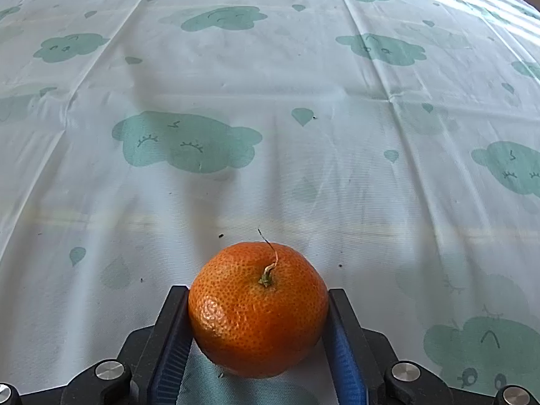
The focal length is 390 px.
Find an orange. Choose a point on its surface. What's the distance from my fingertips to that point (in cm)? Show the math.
Where the fingertips would meet: at (258, 304), depth ≈ 12.9 cm
Orange: at (259, 298), depth ≈ 9.8 cm
Forward = object depth − fingertip depth = 9.8 − 12.9 = -3.1 cm
Right of the fingertips ≈ 0.0 cm
Down from the fingertips ≈ -1.0 cm
Total distance = √(forward² + right² + down²) = √((-3.1)² + 0.0² + (-1.0)²) = 3.3 cm
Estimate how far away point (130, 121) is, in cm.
19.0
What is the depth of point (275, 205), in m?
0.16
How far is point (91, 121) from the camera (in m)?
0.19
